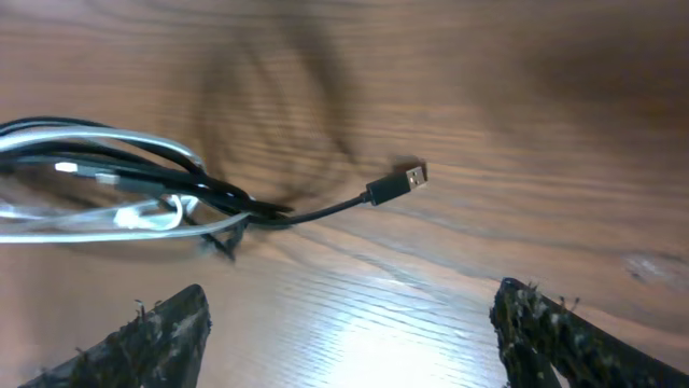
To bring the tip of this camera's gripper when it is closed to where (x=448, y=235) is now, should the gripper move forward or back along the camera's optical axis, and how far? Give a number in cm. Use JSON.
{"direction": "forward", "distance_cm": 13.3}

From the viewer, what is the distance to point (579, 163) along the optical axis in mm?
199

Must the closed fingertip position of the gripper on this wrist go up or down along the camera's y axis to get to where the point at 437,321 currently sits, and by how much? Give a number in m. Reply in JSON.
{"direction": "down", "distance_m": 0.050}

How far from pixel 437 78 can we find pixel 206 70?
0.692 feet

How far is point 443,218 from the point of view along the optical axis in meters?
0.230

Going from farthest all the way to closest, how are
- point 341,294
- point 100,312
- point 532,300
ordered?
point 100,312, point 341,294, point 532,300

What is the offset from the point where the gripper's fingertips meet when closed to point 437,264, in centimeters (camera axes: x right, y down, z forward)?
(6.4, 1.3, 13.5)

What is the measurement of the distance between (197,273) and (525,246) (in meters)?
0.267

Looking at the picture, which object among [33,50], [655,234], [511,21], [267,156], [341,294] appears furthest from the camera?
[33,50]

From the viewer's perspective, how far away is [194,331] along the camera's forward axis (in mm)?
94

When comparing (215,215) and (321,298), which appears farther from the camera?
(215,215)

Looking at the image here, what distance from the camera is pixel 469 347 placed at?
0.220 meters

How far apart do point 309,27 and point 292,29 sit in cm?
1.6

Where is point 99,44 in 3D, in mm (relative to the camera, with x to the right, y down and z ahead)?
(-271, -166, 388)

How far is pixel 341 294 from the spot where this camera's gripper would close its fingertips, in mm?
167

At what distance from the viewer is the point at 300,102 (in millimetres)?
278

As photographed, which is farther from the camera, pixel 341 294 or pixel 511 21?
pixel 341 294

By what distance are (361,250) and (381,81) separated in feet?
0.402

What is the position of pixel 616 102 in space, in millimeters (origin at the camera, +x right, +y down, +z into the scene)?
(154, -50, 193)

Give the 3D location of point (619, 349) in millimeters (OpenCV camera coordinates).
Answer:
(48, 27, 60)

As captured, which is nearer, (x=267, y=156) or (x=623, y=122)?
(x=623, y=122)

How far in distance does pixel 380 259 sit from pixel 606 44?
18.6 centimetres

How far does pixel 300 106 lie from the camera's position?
0.911 feet

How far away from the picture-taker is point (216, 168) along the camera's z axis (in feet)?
1.020

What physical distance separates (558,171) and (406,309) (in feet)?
0.421

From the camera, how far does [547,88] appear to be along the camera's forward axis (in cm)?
20.7

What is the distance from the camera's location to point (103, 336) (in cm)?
36.8
